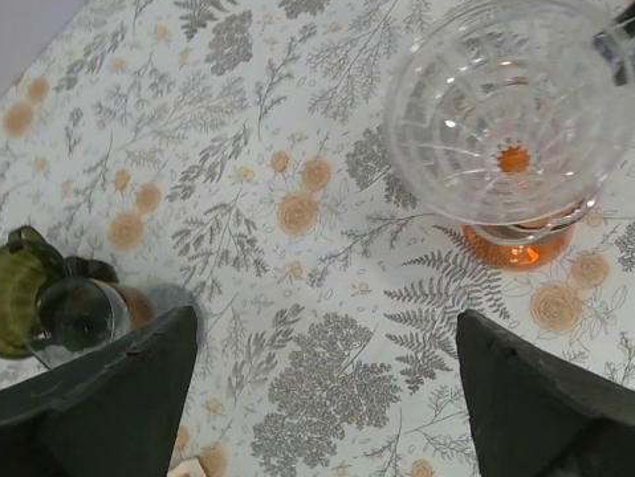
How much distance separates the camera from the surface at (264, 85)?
about 520 mm
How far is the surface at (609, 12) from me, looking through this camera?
about 447 mm
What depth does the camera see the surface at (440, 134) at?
about 251 mm
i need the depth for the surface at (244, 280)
about 487 mm
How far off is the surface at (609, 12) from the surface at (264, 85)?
about 320 mm
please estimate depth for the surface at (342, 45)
about 506 mm
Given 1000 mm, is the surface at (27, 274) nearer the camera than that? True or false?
true
